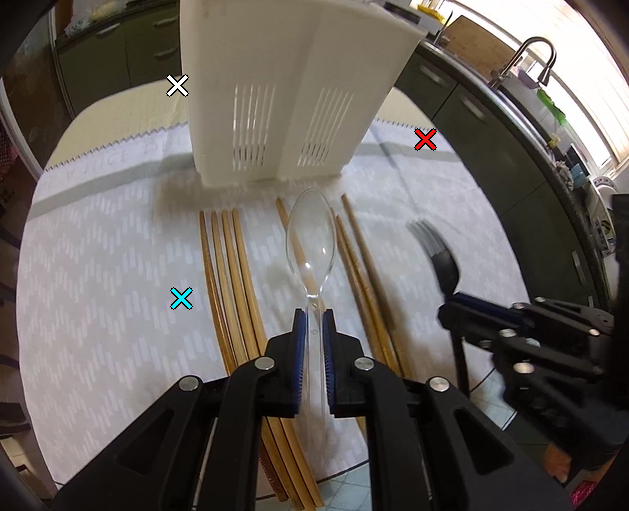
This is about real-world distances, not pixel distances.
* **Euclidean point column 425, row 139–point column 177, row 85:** 37.5 centimeters
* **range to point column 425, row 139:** 30.8 centimeters
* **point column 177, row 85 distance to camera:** 23.7 centimeters
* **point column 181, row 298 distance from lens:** 14.7 centimeters
